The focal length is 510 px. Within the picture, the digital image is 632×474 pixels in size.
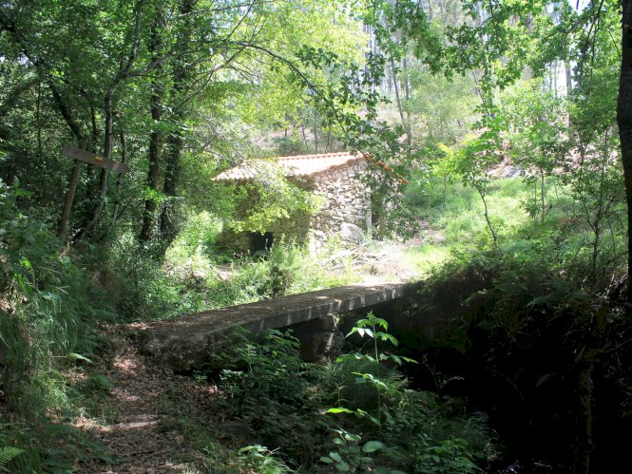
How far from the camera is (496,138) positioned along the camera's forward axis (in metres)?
8.42

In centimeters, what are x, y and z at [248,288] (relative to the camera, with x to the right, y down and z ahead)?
(-142, 108, 1074)

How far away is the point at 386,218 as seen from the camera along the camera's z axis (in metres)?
6.11

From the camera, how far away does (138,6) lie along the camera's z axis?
5538 mm

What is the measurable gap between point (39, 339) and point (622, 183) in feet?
22.6

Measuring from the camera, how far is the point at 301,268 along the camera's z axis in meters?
11.5

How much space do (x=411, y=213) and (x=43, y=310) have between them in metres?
4.15

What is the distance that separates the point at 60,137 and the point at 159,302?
108 inches

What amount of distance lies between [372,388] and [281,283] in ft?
17.8

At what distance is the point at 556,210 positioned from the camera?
1462 cm

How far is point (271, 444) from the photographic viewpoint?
4.28 metres

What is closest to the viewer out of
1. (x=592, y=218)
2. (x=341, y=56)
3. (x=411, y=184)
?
(x=592, y=218)

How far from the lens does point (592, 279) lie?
6241 mm

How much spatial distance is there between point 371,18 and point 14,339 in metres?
5.48

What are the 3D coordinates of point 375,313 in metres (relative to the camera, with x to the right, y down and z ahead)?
(1.18, 1.51, 10.08)

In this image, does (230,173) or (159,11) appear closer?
(159,11)

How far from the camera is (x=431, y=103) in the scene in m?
23.7

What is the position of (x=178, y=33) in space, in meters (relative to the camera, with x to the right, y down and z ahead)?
(-1.88, -2.78, 6.98)

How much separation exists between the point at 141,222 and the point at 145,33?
11.4ft

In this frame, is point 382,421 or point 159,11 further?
point 159,11

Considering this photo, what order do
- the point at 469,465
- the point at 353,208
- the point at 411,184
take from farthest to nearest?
the point at 411,184, the point at 353,208, the point at 469,465

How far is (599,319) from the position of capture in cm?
531

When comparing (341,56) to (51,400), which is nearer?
(51,400)
